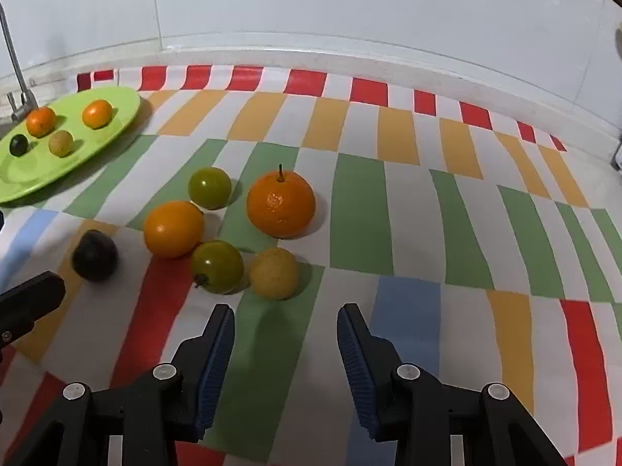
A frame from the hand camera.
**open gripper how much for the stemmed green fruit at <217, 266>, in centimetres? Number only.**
3

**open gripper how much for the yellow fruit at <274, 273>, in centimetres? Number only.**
3

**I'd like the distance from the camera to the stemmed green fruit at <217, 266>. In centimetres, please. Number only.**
15

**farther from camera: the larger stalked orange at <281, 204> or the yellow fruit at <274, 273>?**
larger stalked orange

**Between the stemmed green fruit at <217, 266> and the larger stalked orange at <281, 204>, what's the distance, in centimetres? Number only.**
5

